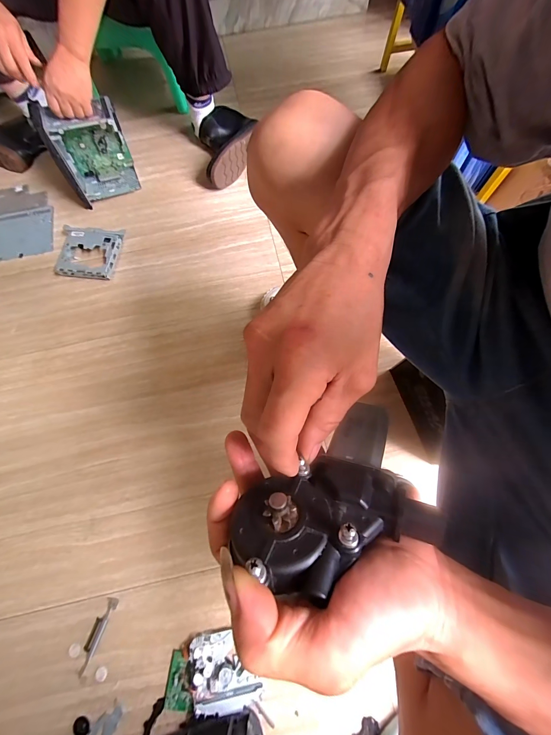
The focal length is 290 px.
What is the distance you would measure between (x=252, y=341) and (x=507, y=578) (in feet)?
0.994

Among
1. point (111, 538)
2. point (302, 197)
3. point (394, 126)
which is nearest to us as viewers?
point (394, 126)

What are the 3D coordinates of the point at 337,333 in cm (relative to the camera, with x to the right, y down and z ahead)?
(3.0, -1.6, 14.1)

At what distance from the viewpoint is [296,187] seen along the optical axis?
28.8cm

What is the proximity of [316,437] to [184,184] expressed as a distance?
0.891 metres

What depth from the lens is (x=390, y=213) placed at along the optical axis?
0.590ft

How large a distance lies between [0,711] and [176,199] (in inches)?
44.84

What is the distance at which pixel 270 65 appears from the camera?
0.881m

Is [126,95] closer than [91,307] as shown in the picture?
No

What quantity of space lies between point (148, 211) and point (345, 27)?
33.29 inches

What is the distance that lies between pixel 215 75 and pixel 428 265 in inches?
26.01

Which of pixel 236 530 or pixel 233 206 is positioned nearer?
pixel 236 530

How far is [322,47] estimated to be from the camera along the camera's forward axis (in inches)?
35.43

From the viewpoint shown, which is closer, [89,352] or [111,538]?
[111,538]

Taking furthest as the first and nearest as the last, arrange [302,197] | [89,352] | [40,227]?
[40,227], [89,352], [302,197]

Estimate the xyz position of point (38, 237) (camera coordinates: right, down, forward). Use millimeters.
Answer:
(-638, -350, 783)

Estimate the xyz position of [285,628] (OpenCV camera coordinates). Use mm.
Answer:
(4, 106, 118)

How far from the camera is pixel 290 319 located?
0.144 metres

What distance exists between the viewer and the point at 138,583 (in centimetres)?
57.0

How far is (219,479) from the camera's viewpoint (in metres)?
0.619

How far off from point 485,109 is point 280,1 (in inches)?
41.04

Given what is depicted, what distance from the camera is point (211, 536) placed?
0.174m

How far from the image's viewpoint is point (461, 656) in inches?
5.19
